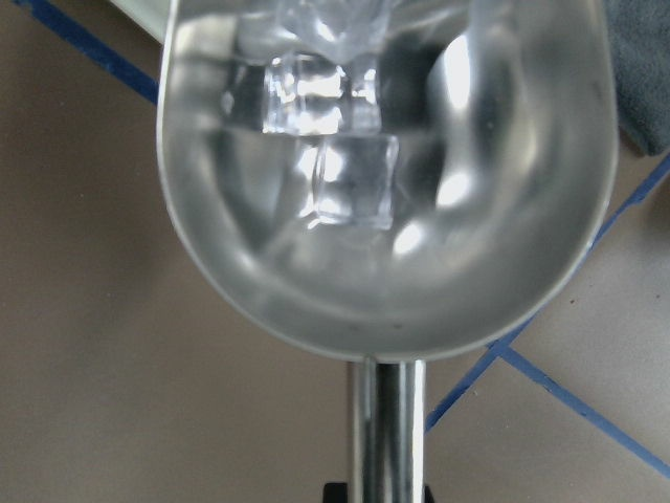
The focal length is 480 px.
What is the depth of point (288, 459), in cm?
33.5
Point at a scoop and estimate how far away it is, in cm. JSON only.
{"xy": [387, 193], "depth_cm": 12.5}
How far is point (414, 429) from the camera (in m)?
0.096
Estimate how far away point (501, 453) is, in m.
0.378
